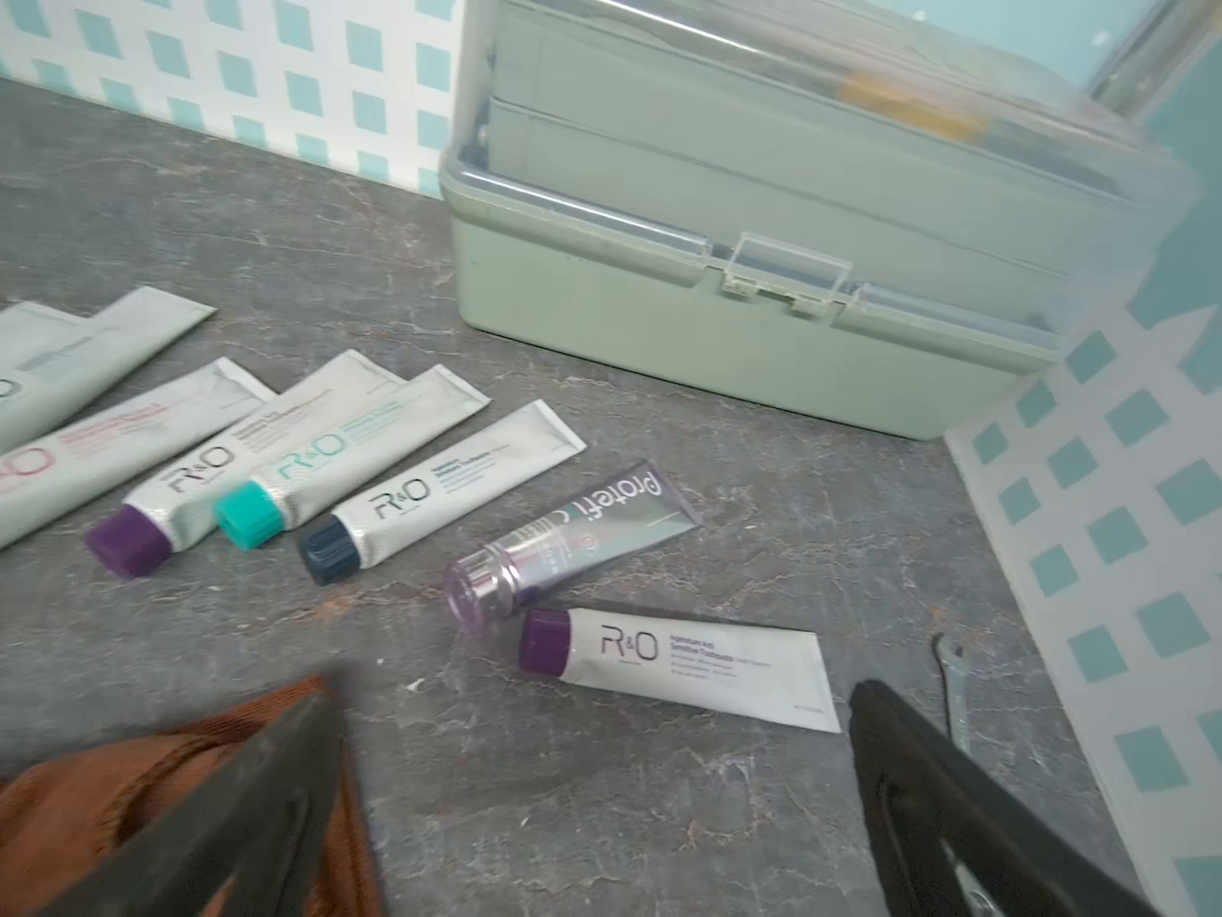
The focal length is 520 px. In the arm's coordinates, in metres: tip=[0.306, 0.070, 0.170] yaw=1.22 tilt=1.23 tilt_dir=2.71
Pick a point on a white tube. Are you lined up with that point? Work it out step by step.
White tube: pixel (739, 670)
Where the gripper would land if lowered vertically: (500, 867)
Offset right in the picture ≈ 0.110 m
Offset up in the picture ≈ 0.078 m
Picture right, in the arm's axes = (cos(yaw), sin(yaw)) = (cos(1.22), sin(1.22)) = (0.344, 0.939)
Picture up, in the arm's axes = (-sin(yaw), cos(yaw)) = (-0.939, 0.344)
Move = offset right * picture right + offset up * picture up = 0.110 * (0.344, 0.939) + 0.078 * (-0.939, 0.344) = (-0.035, 0.130) m
Target = tip + move = (0.306, 0.070) + (-0.035, 0.130) = (0.271, 0.200) m
Length of the move = sqrt((-0.035)^2 + 0.130^2) = 0.135 m
Lined up (within 0.02 m)? 0.135 >= 0.02, so no
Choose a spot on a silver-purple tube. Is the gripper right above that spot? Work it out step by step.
Silver-purple tube: pixel (627, 513)
Where the gripper would land if lowered vertically: (500, 867)
Offset right in the picture ≈ 0.053 m
Offset up in the picture ≈ 0.158 m
Picture right, in the arm's axes = (cos(yaw), sin(yaw)) = (cos(1.22), sin(1.22)) = (0.344, 0.939)
Picture up, in the arm's axes = (-sin(yaw), cos(yaw)) = (-0.939, 0.344)
Move = offset right * picture right + offset up * picture up = 0.053 * (0.344, 0.939) + 0.158 * (-0.939, 0.344) = (-0.130, 0.104) m
Target = tip + move = (0.306, 0.070) + (-0.130, 0.104) = (0.176, 0.174) m
Length of the move = sqrt((-0.130)^2 + 0.104^2) = 0.166 m
Lined up (within 0.02 m)? 0.166 >= 0.02, so no
